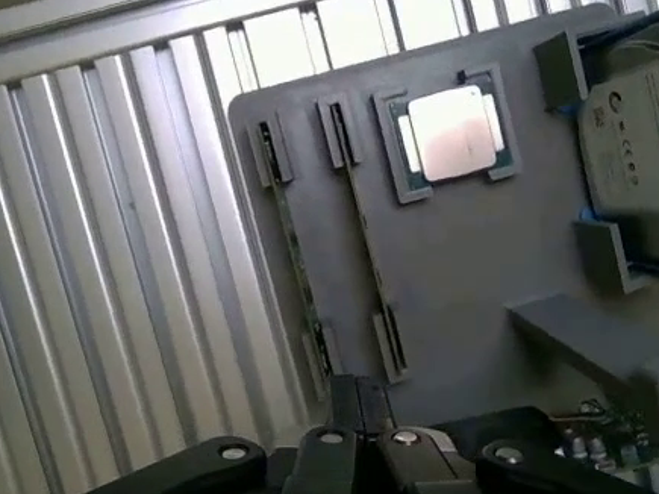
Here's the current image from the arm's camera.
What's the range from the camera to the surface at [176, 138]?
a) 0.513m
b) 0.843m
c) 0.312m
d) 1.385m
c) 0.312m
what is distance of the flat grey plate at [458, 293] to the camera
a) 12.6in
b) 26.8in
a) 12.6in
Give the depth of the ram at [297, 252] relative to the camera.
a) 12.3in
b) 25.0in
a) 12.3in
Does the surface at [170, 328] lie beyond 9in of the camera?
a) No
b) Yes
b) Yes
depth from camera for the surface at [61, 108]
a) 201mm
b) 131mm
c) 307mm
c) 307mm
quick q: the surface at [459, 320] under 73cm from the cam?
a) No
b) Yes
b) Yes
